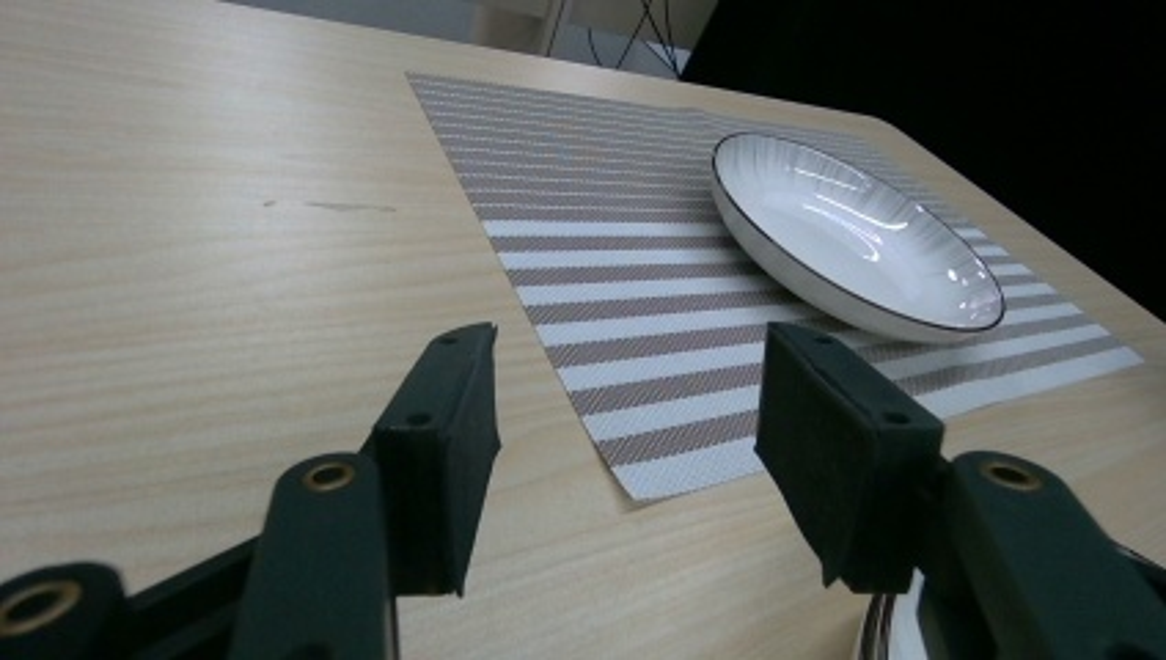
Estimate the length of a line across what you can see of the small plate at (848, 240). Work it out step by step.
Actual size ≈ 17.0 cm
Edges: (713, 168), (995, 325)
Apparent size = √((995 − 713)² + (325 − 168)²) = 323 px
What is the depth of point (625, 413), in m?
0.221
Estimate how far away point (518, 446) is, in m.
0.195
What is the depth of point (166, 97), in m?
0.265
